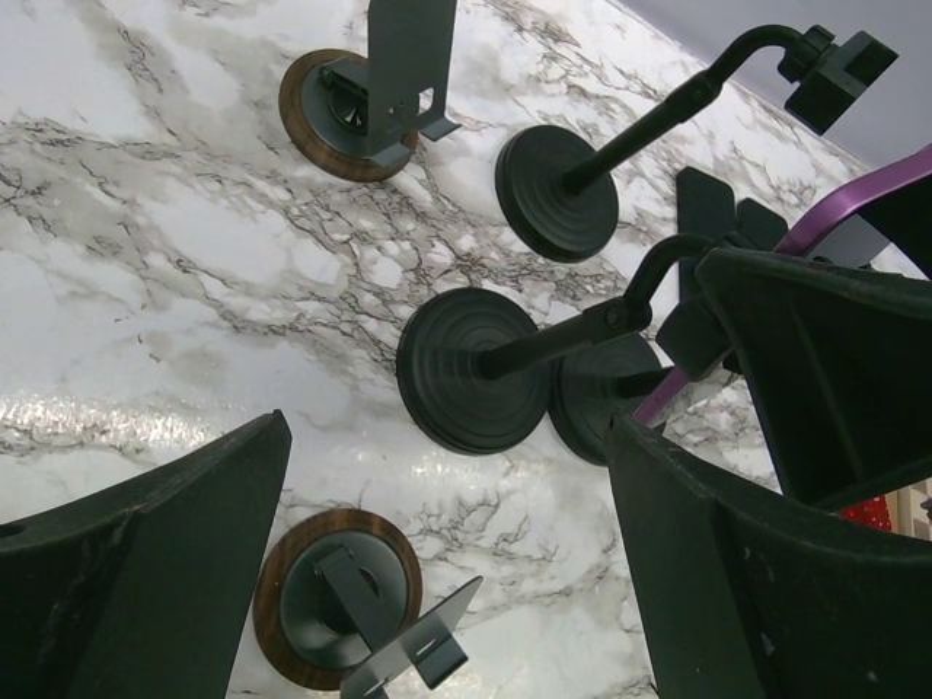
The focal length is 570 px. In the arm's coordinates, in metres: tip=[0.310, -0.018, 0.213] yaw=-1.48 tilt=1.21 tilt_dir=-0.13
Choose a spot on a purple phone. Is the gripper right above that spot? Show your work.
Purple phone: at (851, 219)
Where the gripper would land: (283, 476)
Offset right in the picture ≈ 0.085 m
Offset up in the picture ≈ 0.052 m
Picture right, in the arm's axes = (cos(yaw), sin(yaw)) = (cos(-1.48), sin(-1.48)) = (0.091, -0.996)
Picture up, in the arm's axes = (-sin(yaw), cos(yaw)) = (0.996, 0.091)
Move = offset right × picture right + offset up × picture up = 0.085 × (0.091, -0.996) + 0.052 × (0.996, 0.091) = (0.060, -0.080) m
Goal = tip + move = (0.310, -0.018) + (0.060, -0.080) = (0.370, -0.098) m
Length of the move = √(0.060² + (-0.080)²) = 0.100 m
Lined up (within 0.02 m)? 0.100 ≥ 0.02, so no
